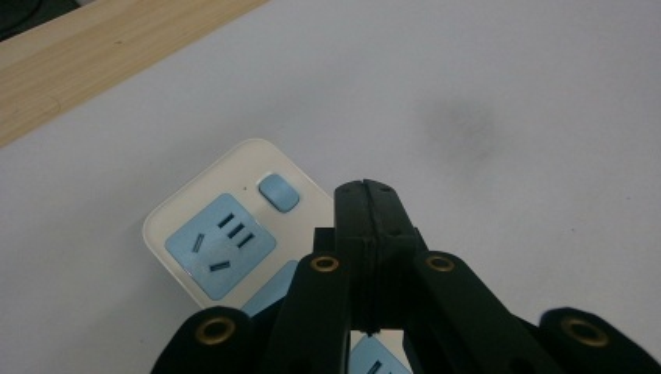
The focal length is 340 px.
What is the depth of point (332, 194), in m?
0.187
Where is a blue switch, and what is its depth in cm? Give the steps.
Location: (279, 192)
Endpoints: (264, 178), (293, 206)
Apparent size = sqrt((293 - 264)^2 + (206 - 178)^2) = 40 px
Actual size: about 1.9 cm
Distance = focal length * actual size / apparent size = 340 * 1.9 / 40 = 16.1 cm
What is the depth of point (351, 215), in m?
0.089
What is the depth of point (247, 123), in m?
0.199
